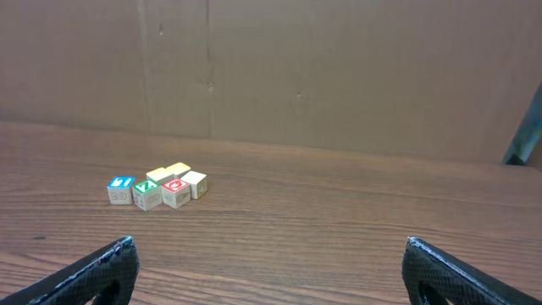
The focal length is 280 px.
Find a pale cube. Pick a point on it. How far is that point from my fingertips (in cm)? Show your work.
Where the fingertips would meet: at (268, 252), depth ≈ 9.5 cm
Pale cube: at (119, 187), depth ≈ 39.3 cm
Ahead = object depth − fingertip depth = 39.3 − 9.5 = 29.8 cm
Right of the fingertips ≈ -21.4 cm
Down from the fingertips ≈ 1.7 cm
Total distance = √(ahead² + right² + down²) = √(29.8² + (-21.4)² + 1.7²) = 36.7 cm
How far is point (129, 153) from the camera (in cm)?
55.2
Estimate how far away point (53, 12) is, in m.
0.56
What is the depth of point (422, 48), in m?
0.52
